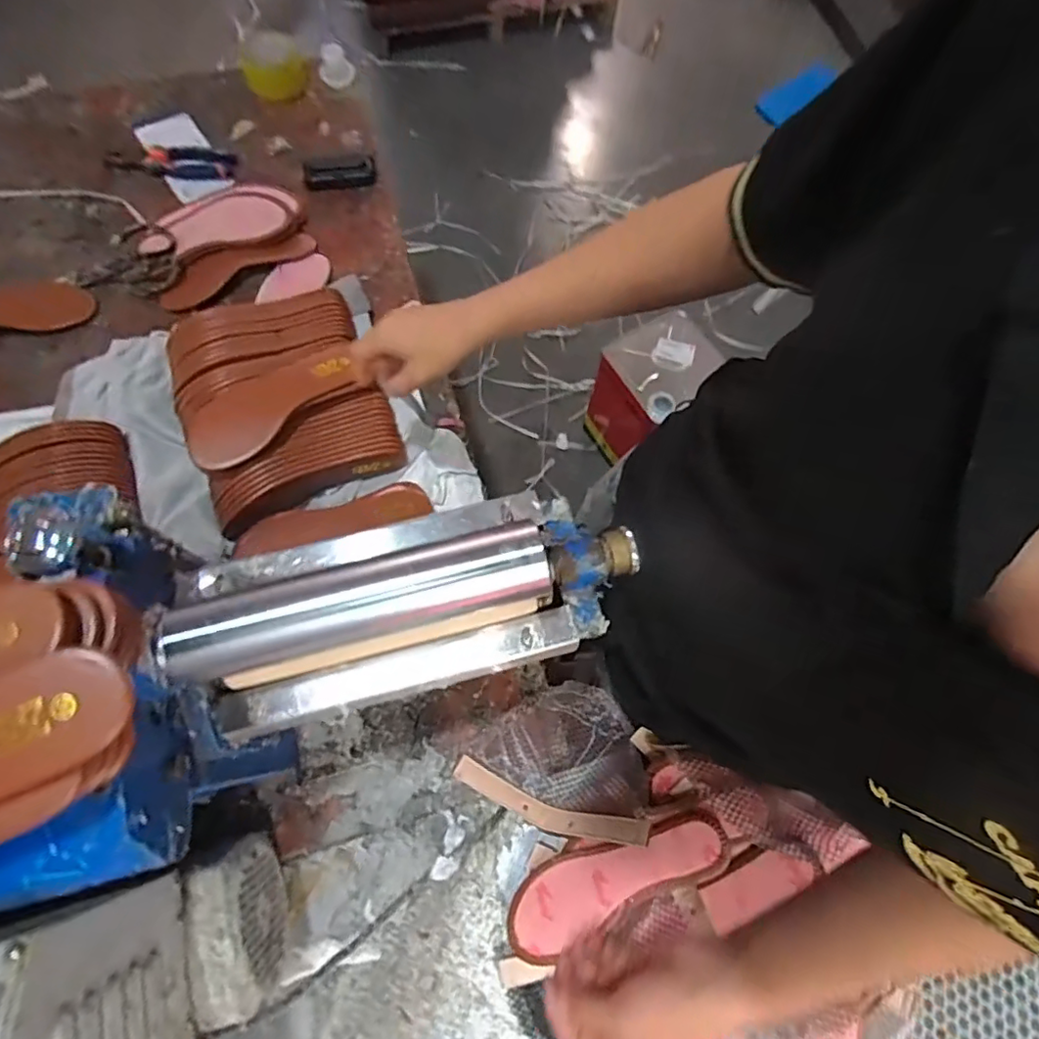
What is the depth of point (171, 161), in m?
0.91
